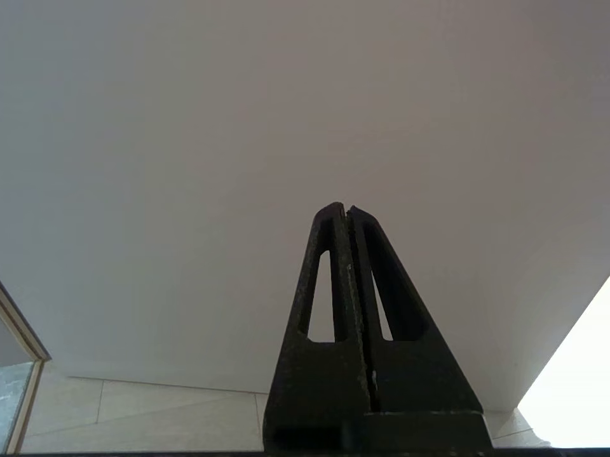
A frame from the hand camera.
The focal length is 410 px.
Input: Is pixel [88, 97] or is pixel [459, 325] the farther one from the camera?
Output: Pixel [459, 325].
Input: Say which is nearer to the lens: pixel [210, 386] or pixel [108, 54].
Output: Pixel [108, 54].
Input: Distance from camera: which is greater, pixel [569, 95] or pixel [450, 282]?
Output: Pixel [450, 282].
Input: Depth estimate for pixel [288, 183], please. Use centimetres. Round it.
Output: 51cm.
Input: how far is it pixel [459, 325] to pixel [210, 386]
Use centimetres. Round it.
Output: 50cm.
